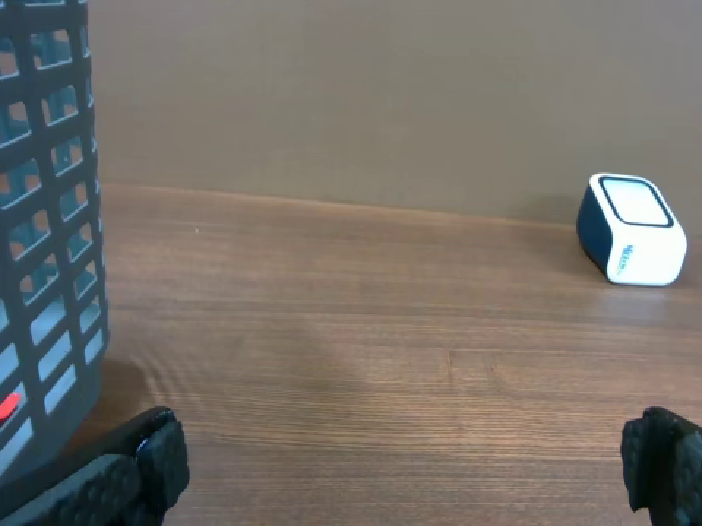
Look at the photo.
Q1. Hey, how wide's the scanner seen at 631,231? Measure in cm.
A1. Approximately 11.6 cm.

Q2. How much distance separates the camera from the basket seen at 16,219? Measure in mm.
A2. Approximately 191 mm.

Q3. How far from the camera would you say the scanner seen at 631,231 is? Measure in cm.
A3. I'd say 50.3 cm.

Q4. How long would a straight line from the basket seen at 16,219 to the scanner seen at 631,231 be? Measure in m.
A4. That's roughly 0.503 m.

